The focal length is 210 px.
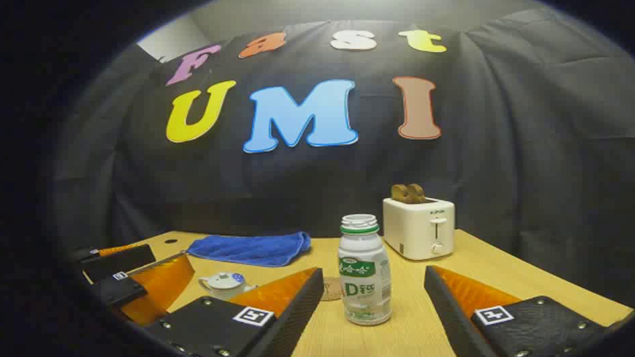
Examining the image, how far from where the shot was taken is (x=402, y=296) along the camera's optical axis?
0.807 feet

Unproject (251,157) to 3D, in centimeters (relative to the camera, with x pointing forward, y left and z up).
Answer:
(63.7, 21.9, 8.3)

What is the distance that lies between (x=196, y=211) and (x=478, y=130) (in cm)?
109.3

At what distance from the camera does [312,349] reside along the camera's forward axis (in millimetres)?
149

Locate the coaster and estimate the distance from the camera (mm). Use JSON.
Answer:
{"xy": [331, 289], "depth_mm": 297}

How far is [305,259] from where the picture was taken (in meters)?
0.449

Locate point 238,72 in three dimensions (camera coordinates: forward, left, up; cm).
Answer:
(69.7, 37.8, 53.0)

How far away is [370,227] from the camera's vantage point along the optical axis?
197mm

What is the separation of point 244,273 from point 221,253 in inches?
4.97

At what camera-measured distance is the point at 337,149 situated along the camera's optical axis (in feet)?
1.955

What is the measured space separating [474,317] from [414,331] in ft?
0.601

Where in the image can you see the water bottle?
(364, 270)

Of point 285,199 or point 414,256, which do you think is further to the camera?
point 285,199

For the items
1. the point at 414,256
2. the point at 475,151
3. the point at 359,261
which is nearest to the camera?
the point at 359,261

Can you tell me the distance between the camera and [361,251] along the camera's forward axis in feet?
0.619

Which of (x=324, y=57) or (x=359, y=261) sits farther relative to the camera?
(x=324, y=57)

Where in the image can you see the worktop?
(401,356)

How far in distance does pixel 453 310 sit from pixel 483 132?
2.292 feet

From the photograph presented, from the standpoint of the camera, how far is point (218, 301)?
3.02 inches

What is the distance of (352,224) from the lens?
20.1cm
